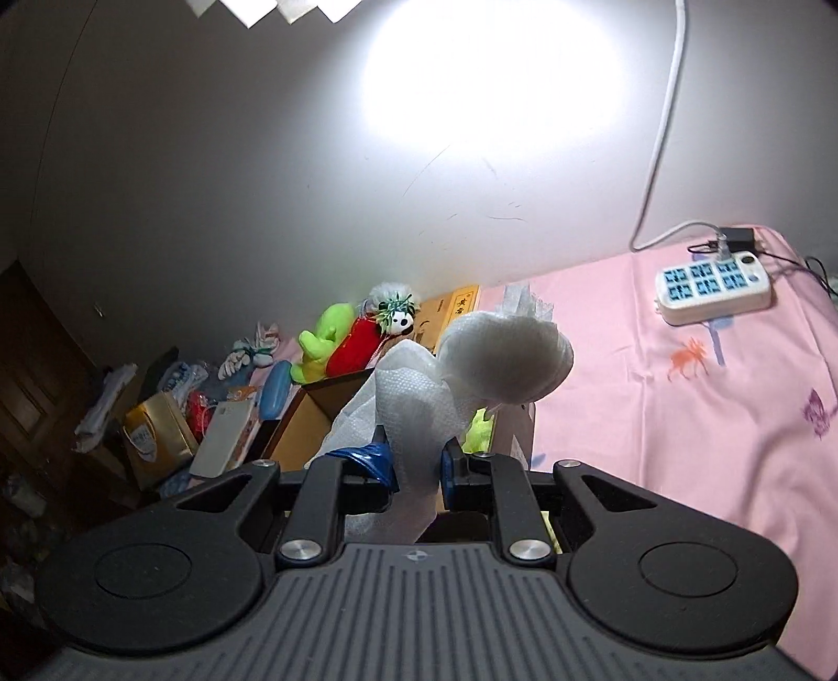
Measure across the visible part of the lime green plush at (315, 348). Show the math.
True span ≈ 19.6 cm
Edges: (296, 382), (341, 303)
Span in the image = sqrt((341 - 296)^2 + (382 - 303)^2) = 91 px
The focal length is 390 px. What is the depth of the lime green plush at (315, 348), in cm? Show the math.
Distance from the camera = focal length * true span / span in the image = 390 * 19.6 / 91 = 84.0 cm
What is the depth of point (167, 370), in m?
0.969
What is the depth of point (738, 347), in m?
0.351
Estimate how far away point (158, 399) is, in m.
0.845
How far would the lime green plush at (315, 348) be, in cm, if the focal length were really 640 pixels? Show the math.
Distance from the camera = focal length * true span / span in the image = 640 * 19.6 / 91 = 137.8 cm
